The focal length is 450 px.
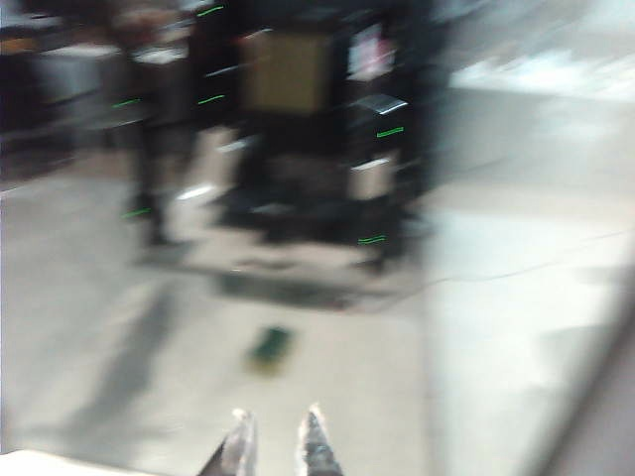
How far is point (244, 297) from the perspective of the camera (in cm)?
111.1

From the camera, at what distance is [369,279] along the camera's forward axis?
117.4 centimetres

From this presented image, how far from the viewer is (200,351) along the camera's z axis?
3.160 feet

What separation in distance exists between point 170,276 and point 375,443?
2.200 ft

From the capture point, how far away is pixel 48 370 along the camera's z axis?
0.895 metres

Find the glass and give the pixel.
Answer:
(516, 298)

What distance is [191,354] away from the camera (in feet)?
3.129

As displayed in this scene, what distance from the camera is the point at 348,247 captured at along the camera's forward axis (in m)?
1.285

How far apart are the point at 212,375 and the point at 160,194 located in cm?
52.5

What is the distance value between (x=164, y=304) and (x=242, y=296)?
18.5 cm

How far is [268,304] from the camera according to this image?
109.5cm

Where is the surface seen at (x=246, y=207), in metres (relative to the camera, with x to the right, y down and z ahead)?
(-0.233, -0.088, 1.371)

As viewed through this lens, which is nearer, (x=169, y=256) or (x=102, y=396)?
(x=102, y=396)

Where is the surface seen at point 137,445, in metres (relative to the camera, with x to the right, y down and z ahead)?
(-0.308, 0.347, 0.752)

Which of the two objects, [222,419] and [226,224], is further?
[226,224]

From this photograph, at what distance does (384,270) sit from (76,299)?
764mm

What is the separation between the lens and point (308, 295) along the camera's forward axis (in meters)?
1.127
